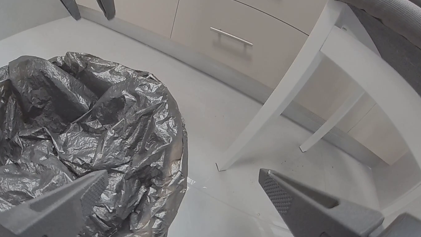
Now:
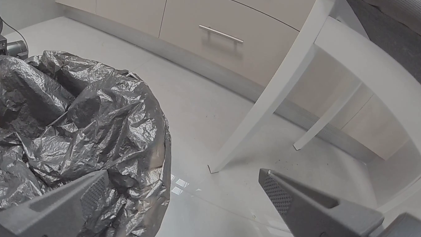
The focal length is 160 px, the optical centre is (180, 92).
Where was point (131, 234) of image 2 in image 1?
[154, 217]
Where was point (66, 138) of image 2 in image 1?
[90, 133]
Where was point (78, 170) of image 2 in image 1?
[108, 163]
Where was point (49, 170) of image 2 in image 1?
[81, 163]
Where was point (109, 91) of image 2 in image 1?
[133, 92]
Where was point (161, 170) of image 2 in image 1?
[180, 162]
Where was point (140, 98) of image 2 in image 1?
[163, 99]
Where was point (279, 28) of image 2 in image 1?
[288, 31]
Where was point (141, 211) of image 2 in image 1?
[163, 196]
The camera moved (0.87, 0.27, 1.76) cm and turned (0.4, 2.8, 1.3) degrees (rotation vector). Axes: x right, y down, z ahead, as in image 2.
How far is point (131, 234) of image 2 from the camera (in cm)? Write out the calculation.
Same point in image 1: (154, 217)
Lens distortion: too large to triangulate
Estimated depth ≈ 7.1 cm
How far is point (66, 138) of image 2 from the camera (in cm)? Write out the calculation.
Same point in image 1: (90, 133)
Lens distortion: too large to triangulate
Estimated depth ≈ 13.6 cm
